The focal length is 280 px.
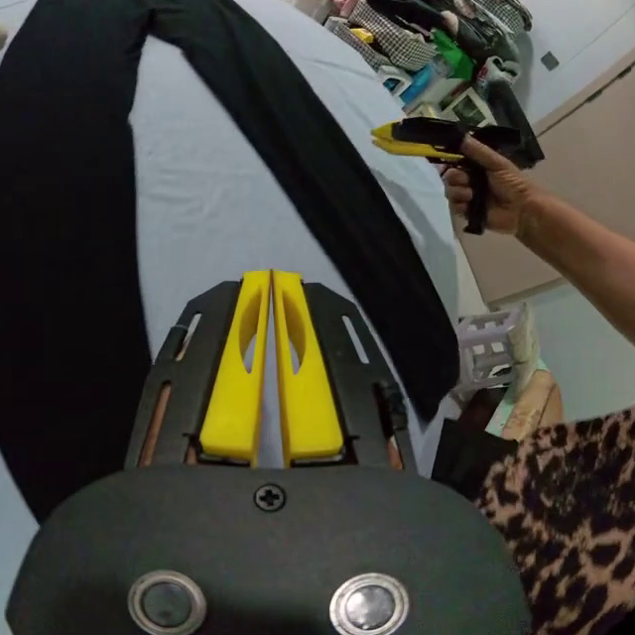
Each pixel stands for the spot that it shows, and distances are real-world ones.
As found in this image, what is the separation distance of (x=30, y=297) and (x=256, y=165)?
13.11 inches

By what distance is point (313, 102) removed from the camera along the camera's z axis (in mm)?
440

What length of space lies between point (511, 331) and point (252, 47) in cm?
204.9

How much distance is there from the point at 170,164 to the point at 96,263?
15.8 cm

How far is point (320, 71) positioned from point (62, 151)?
0.576 m

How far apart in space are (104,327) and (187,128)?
291 mm

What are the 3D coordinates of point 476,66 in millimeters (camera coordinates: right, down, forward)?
(1343, -1812, 1407)

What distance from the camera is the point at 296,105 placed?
1.359 feet

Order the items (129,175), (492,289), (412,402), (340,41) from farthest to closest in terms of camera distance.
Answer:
1. (492,289)
2. (340,41)
3. (412,402)
4. (129,175)

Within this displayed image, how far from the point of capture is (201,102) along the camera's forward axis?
321mm

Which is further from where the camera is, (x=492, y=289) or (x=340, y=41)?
(x=492, y=289)

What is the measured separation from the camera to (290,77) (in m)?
0.427

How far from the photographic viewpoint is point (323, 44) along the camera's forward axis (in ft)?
1.776

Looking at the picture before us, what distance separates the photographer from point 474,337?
1.945 metres

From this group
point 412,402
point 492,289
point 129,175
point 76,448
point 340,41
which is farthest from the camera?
point 492,289

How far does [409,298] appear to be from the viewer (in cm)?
44.6

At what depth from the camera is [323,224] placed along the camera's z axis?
38.7 cm

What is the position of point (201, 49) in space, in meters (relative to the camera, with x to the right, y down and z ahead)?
(-0.196, -0.497, 0.331)

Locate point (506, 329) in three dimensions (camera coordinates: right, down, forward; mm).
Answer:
(1302, 119, 1714)

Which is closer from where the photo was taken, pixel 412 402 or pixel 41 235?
pixel 41 235

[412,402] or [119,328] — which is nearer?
[119,328]

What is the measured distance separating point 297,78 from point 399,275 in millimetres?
445

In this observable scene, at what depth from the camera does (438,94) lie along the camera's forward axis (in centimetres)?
169.7
